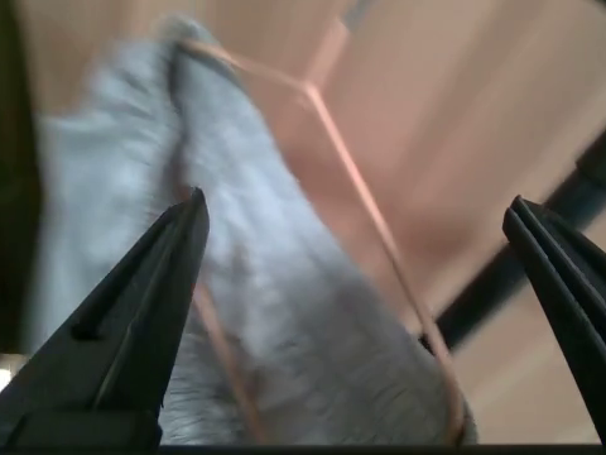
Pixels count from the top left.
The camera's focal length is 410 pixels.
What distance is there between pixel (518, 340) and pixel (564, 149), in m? 0.304 meters.
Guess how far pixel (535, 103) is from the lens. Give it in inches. 13.3 inches.
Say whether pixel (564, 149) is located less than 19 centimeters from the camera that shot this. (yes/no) No.
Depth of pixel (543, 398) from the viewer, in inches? 25.0 inches.
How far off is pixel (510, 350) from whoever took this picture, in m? 0.571 meters.
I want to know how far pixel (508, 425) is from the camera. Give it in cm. 70.1 centimeters.
